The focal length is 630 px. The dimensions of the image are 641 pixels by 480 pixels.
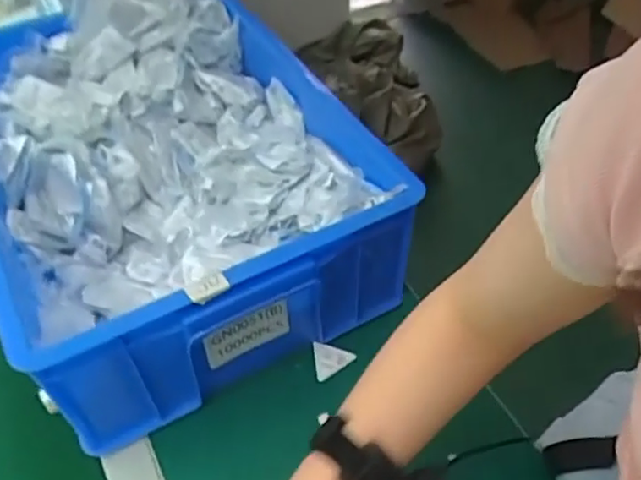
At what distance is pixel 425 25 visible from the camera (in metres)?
2.44

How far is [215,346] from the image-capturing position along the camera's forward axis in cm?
55.1

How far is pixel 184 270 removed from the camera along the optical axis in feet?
1.87

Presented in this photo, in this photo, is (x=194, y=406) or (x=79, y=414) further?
(x=194, y=406)

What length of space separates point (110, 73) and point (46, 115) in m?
0.09

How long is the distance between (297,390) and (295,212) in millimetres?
169

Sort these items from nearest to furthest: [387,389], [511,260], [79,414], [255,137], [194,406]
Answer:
[511,260]
[387,389]
[79,414]
[194,406]
[255,137]

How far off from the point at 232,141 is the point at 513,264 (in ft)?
1.31

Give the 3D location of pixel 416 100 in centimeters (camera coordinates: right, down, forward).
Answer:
(28.8, -41.6, 190.5)

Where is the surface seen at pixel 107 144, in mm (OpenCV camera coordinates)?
(-214, -96, 653)

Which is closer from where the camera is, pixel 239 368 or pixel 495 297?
pixel 495 297

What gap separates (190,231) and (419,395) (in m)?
0.32

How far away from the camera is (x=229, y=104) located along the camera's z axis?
2.327 feet

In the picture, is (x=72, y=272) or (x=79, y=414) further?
(x=72, y=272)

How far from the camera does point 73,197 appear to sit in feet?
2.05

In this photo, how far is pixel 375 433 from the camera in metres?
0.39

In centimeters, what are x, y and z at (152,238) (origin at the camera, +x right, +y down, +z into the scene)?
(-16.9, -0.1, 64.6)

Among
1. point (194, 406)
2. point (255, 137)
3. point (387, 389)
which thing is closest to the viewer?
point (387, 389)

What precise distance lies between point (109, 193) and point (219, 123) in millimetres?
144

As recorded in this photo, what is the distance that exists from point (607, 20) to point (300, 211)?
2376 mm

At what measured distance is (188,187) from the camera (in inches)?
26.00

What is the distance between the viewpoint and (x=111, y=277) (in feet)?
2.00

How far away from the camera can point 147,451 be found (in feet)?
1.82
